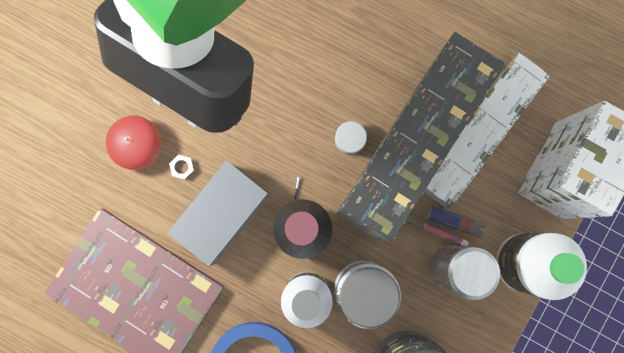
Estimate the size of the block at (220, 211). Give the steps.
Real span ≈ 10.2 cm
Opposite edges: (189, 250), (248, 178)
Apparent span = √((248 - 189)² + (250 - 178)²) = 93 px
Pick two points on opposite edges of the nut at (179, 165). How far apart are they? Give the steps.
Real span ≈ 3.0 cm
Opposite edges: (169, 163), (194, 170)
Apparent span = √((194 - 169)² + (170 - 163)²) = 26 px
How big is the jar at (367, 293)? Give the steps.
Real span ≈ 7.6 cm
Opposite edges: (357, 261), (379, 327)
Apparent span = √((379 - 357)² + (327 - 261)²) = 70 px
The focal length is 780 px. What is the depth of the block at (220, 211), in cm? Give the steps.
Depth = focal length × real span / apparent span = 780 × 10.2 / 93 = 85.5 cm
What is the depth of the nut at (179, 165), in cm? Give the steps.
Depth = focal length × real span / apparent span = 780 × 3.0 / 26 = 90.0 cm
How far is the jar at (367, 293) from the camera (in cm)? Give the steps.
Depth = focal length × real span / apparent span = 780 × 7.6 / 70 = 84.7 cm
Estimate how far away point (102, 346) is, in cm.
91.5
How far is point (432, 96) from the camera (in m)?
0.766
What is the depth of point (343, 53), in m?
0.940
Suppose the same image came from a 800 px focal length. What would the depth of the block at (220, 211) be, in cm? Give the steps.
Depth = focal length × real span / apparent span = 800 × 10.2 / 93 = 87.7 cm
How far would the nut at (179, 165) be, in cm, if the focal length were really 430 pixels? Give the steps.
Depth = focal length × real span / apparent span = 430 × 3.0 / 26 = 49.6 cm
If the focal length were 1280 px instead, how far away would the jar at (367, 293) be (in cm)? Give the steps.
Depth = focal length × real span / apparent span = 1280 × 7.6 / 70 = 139.0 cm
